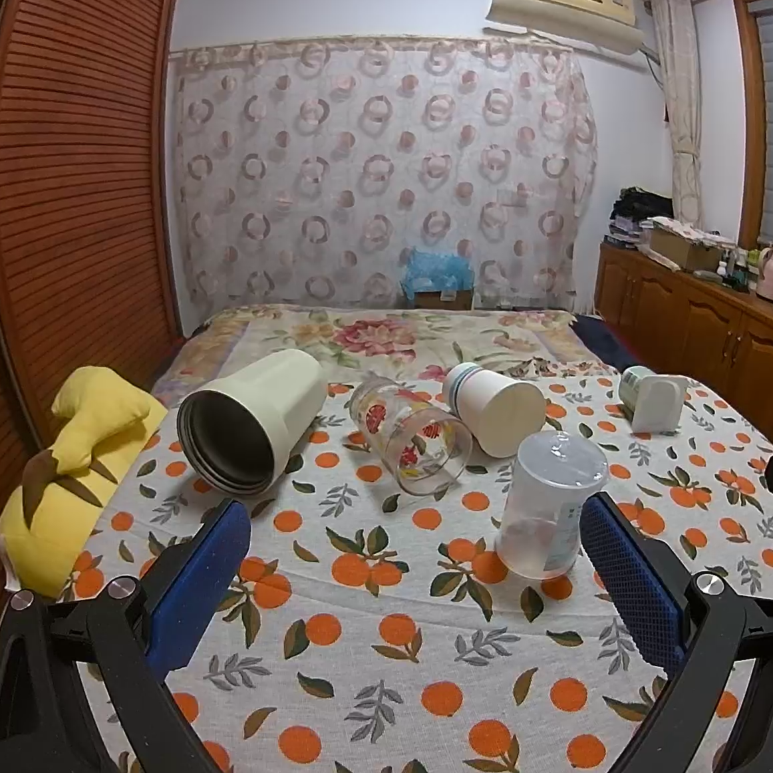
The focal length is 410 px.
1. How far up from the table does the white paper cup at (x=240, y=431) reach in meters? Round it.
0.09 m
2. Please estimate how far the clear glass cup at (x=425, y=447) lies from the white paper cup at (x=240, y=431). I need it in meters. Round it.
0.16 m
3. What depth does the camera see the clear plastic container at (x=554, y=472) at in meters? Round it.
0.21 m
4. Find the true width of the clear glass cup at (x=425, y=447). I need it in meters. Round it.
0.06 m
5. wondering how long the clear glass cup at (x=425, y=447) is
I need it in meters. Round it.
0.11 m
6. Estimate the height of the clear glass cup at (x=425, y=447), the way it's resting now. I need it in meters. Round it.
0.06 m
